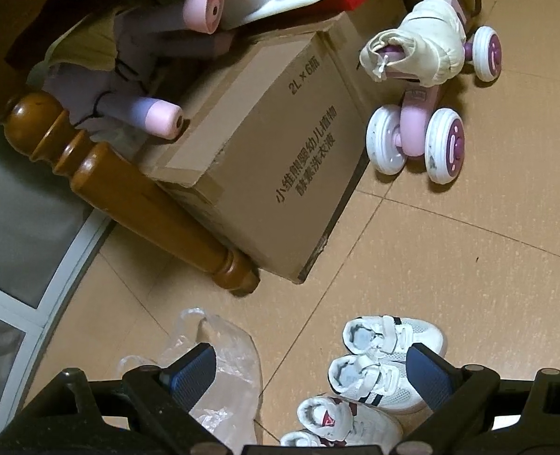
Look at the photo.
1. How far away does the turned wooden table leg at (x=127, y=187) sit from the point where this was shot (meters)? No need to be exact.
Approximately 0.47 meters.
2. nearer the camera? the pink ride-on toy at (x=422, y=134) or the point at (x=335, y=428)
The closer one is the point at (x=335, y=428).
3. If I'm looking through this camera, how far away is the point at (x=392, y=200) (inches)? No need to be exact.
It's roughly 26 inches from the lens.
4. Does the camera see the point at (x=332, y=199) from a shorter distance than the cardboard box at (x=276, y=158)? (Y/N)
N
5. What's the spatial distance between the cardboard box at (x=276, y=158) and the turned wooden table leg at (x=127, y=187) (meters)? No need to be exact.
That's roughly 0.23 meters.
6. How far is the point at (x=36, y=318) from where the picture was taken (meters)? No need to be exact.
About 1.13 meters from the camera.
